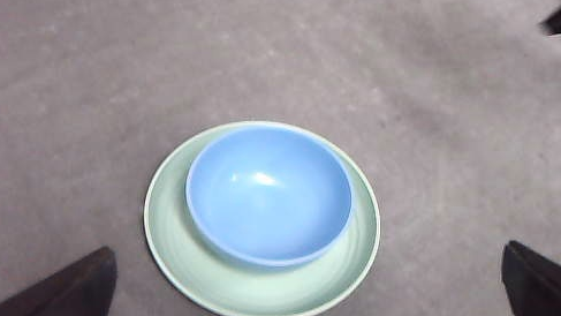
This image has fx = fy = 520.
<question>By how much should the gripper move forward to bring its tips level with the plate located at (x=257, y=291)?
A. 48.4 cm
B. 24.2 cm
C. 12.1 cm</question>
<answer>B</answer>
<question>Seen from my wrist camera, is the plate above or below my line, and how far?
A. down: 19.3 cm
B. up: 19.3 cm</question>
<answer>A</answer>
<question>Robot, how far are your fingertips from the bowl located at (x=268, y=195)?
A. 9.3 cm
B. 18.5 cm
C. 36.8 cm</question>
<answer>C</answer>
